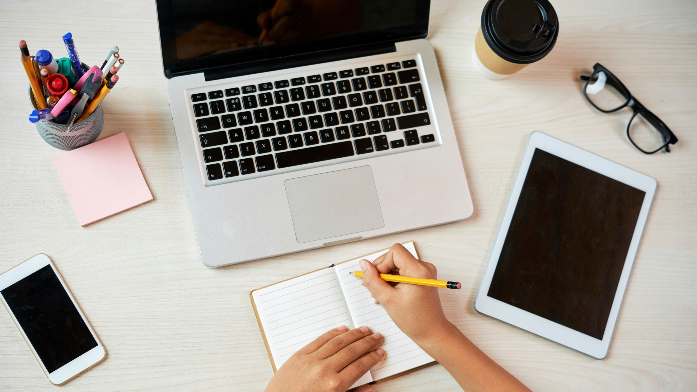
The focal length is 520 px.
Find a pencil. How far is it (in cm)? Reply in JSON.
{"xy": [414, 280], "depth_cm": 56.6}
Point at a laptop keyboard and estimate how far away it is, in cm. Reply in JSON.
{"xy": [311, 121], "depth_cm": 61.9}
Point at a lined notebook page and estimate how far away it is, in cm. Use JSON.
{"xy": [379, 321], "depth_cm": 61.3}
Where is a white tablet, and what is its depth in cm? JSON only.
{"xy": [567, 245], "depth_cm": 64.5}
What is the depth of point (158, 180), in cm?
62.1
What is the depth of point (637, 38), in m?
0.721
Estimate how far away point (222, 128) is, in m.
0.607
